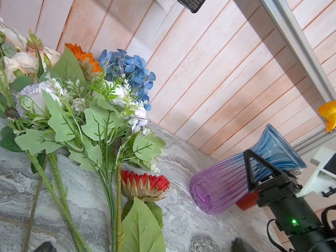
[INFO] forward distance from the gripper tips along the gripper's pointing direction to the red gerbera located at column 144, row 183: 168 mm.
